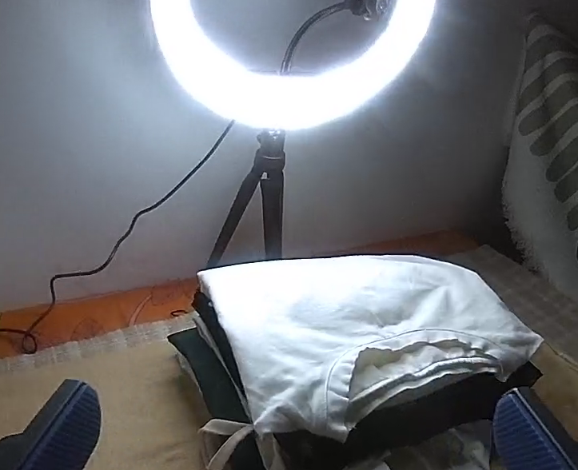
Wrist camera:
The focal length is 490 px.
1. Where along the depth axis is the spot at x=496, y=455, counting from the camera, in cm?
36.9 centimeters.
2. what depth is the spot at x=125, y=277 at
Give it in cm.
53.7 centimeters.
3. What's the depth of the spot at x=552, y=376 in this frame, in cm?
47.3 centimeters.
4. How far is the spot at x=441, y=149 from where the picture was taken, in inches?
28.9 inches.
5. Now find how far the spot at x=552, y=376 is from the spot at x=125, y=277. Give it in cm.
49.7 centimeters.
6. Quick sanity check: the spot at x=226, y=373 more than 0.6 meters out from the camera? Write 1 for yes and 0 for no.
0
